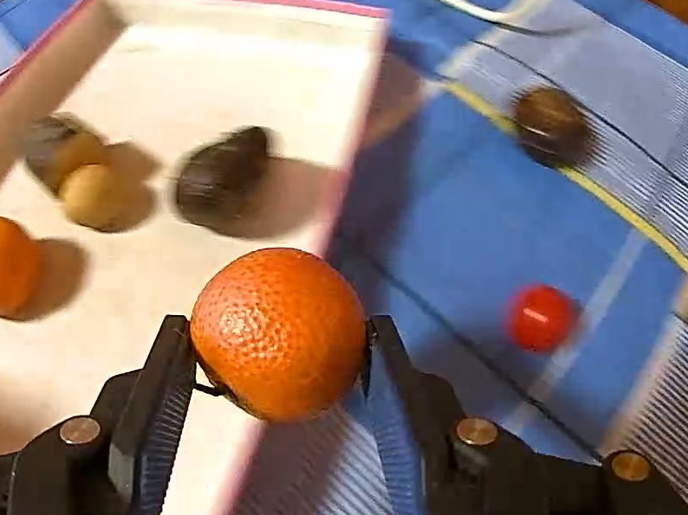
What's bigger in reality, the small orange at (275,323) or the red cherry tomato at (540,311)?
The small orange.

Move the dark fruit at (217,182), not the camera: which way, horizontally, gets it centred in the image?
Right.

For the red cherry tomato at (540,311), the stationary target, which direction must the small orange at (275,323) be moved horizontally in the image?
Right.

If you start at the small orange at (275,323) and move toward the dark fruit at (217,182) in the picture, do you go down or up?
Up.

Regarding the picture, is the red cherry tomato at (540,311) down or up from the dark fruit at (217,182)?
Down.

Is the dark fruit at (217,182) supposed to come closer to the camera or go farther from the camera to get to the small orange at (275,323)?
Closer.

If the small orange at (275,323) were pushed to the red cherry tomato at (540,311), would it move closer to the viewer or farther from the viewer?
Farther.

